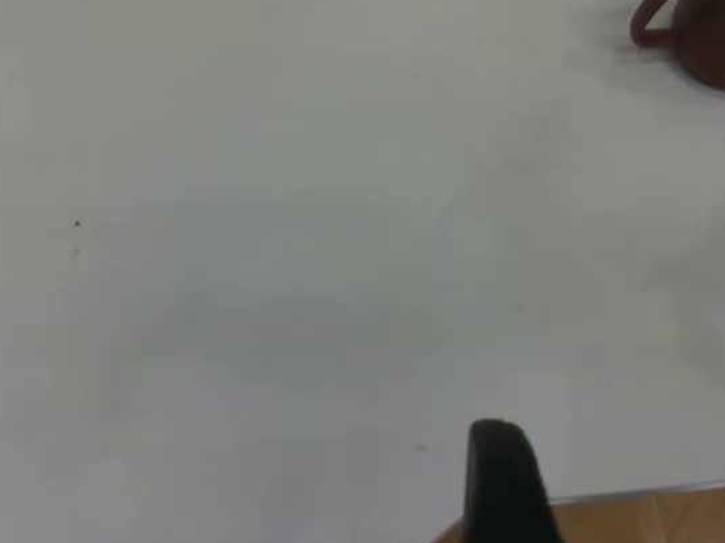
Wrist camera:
What is the distance between the surface at [627, 18] and the surface at [454, 400], measured point to point?
approximately 334mm

What is the distance between the surface at [693, 362] and the surface at [187, 77], measured point to point?
approximately 394mm

What is the distance between the surface at [298, 345] and the surface at [622, 425], measured point to point?
approximately 195mm

I'd like to know which is nearer the camera: the surface at [693, 362] or the surface at [239, 71].
the surface at [693, 362]

The surface at [298, 345] and the surface at [627, 18]: which is further from the camera?
the surface at [627, 18]

closest to cam between the surface at [187, 77] and the surface at [622, 425]?
the surface at [622, 425]

